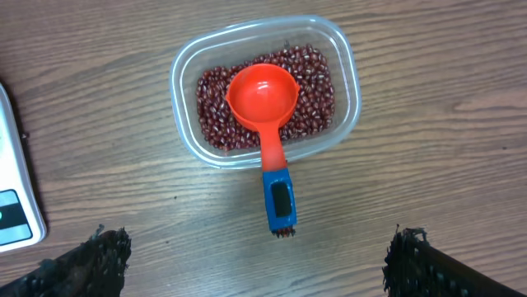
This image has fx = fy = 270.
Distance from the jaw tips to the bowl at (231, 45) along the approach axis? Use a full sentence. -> The along-axis distance from the fingertips to the bowl at (231, 45) works out to 0.182 meters.
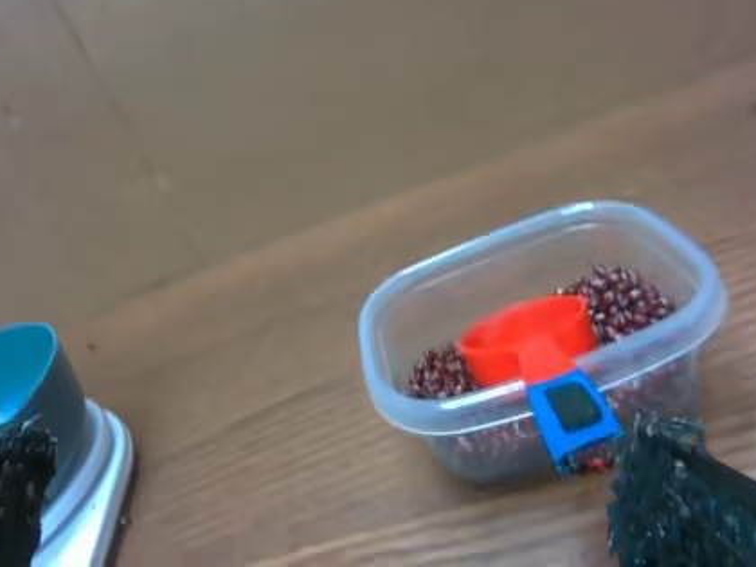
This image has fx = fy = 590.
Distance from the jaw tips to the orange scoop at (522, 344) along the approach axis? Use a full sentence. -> The along-axis distance from the fingertips to the orange scoop at (522, 344) works out to 0.137 meters.
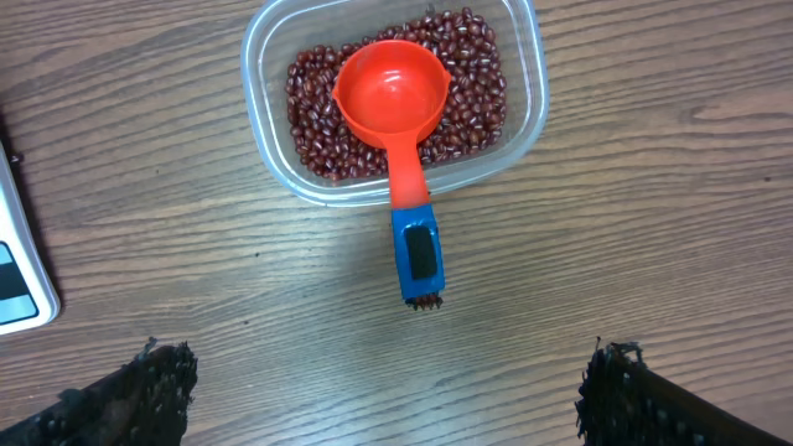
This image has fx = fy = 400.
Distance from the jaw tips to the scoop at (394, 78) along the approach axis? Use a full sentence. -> The along-axis distance from the fingertips to the scoop at (394, 78) works out to 0.196 meters.
